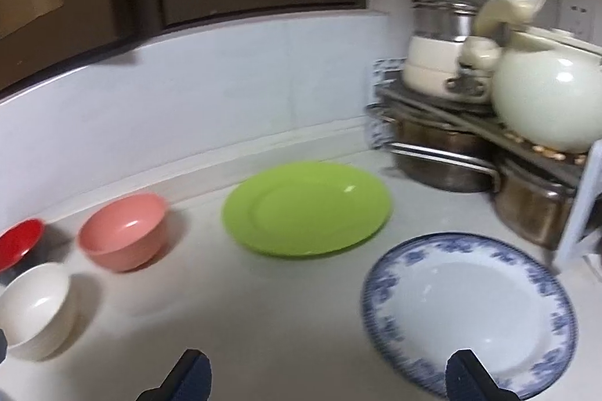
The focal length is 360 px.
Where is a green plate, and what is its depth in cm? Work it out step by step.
Pixel: (306, 209)
Endpoints: (221, 209), (392, 209)
Size in pixels = 392 - 221 = 171 px
True size ≈ 21.2 cm
Depth = focal length * true size / size in pixels = 360 * 21.2 / 171 = 44.6 cm
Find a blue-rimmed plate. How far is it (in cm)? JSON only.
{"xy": [468, 310], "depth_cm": 31.5}
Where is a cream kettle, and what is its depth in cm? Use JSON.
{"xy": [552, 96], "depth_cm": 26.1}
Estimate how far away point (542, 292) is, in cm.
31.5
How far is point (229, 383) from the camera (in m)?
0.269
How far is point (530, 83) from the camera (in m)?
0.273
